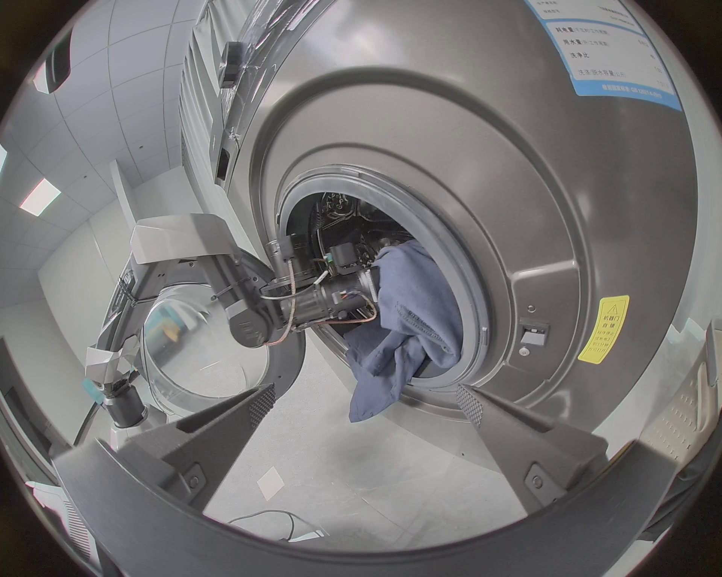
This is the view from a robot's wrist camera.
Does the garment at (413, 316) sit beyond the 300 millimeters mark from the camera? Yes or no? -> no
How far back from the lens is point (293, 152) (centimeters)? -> around 16.7 centimeters
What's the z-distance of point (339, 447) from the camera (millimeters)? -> around 492 millimeters
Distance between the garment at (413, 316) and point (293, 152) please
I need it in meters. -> around 0.209 meters
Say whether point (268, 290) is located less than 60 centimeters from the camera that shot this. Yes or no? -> yes
